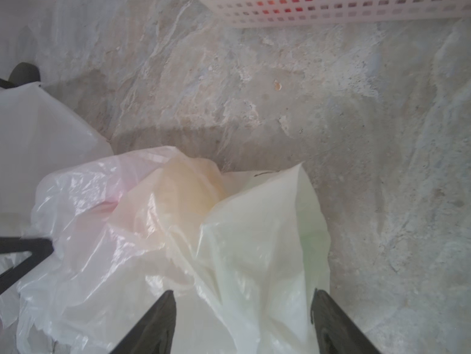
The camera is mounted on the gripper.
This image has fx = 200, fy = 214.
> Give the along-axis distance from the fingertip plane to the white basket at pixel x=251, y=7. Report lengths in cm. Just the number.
17.3
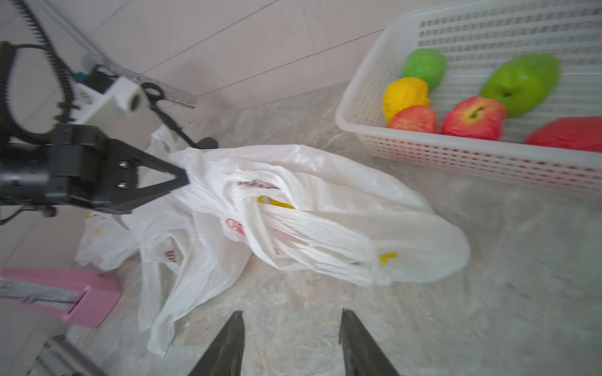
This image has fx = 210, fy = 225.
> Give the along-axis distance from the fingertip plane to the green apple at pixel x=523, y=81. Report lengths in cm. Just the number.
25.0
